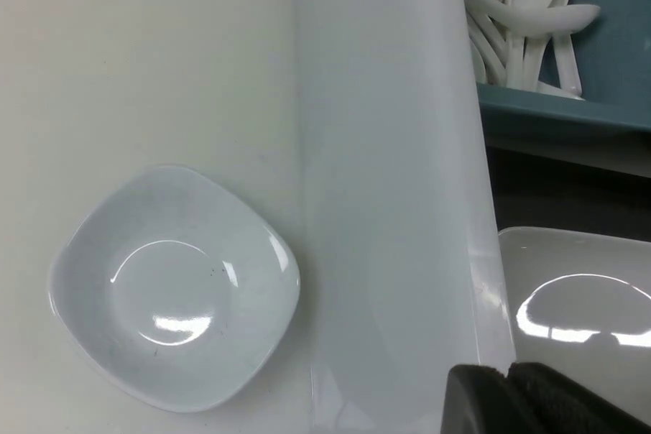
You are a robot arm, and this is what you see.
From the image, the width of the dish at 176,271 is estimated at 13.7 cm.
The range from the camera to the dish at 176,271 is 39.2 cm.
